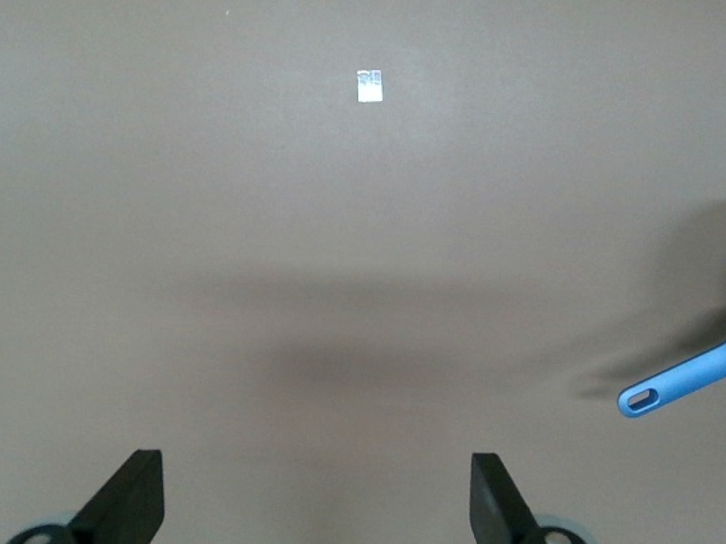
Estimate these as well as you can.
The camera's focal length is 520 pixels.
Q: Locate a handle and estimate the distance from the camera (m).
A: (698, 377), 0.477m
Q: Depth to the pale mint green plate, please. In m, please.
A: I can't tell, because I don't see any pale mint green plate.
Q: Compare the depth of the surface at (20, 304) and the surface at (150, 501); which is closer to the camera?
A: the surface at (150, 501)
